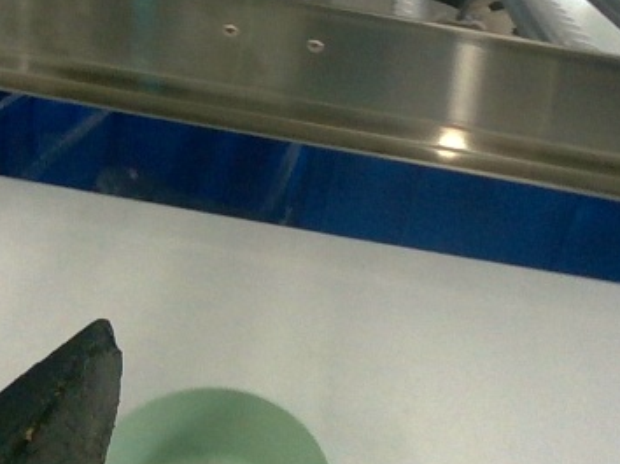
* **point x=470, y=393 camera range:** 44.3cm
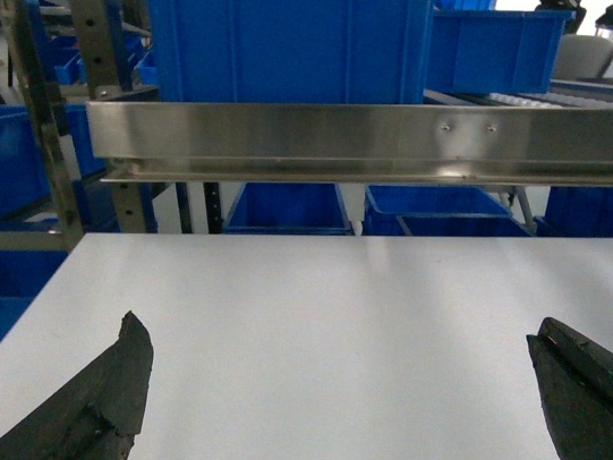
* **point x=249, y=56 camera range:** 54.9cm
